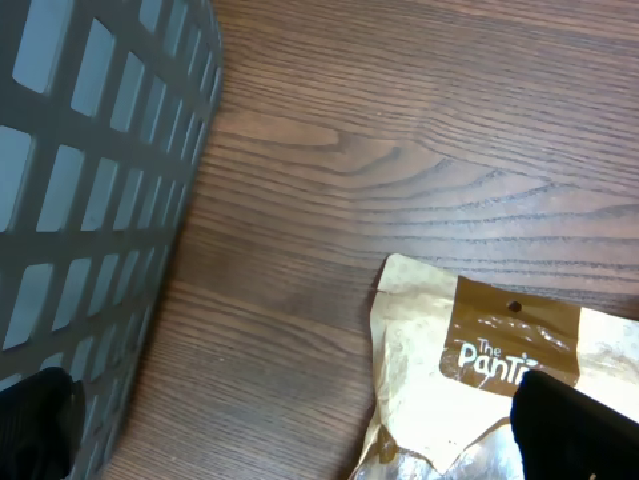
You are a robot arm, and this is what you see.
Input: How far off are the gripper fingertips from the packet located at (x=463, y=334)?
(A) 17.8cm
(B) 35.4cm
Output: (A)
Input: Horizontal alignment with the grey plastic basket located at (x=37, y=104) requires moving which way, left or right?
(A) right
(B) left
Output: (B)
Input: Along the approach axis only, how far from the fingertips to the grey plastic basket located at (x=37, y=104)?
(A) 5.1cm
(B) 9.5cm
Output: (A)
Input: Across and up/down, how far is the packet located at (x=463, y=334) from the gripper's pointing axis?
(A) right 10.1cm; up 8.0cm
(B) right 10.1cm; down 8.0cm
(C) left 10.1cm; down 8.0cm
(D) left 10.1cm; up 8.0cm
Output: (B)
